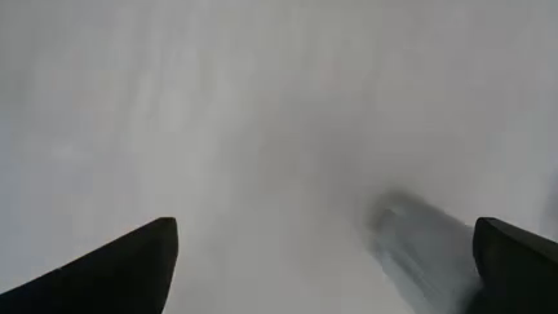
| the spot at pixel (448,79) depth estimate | 30.7 centimetres. |
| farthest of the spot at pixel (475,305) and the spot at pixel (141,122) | The spot at pixel (141,122). |
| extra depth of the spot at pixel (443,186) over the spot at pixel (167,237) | 21.6 centimetres. |
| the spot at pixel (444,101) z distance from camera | 30.9 centimetres. |
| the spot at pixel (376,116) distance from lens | 30.9 centimetres. |
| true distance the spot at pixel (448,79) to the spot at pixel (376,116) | 6.0 centimetres. |
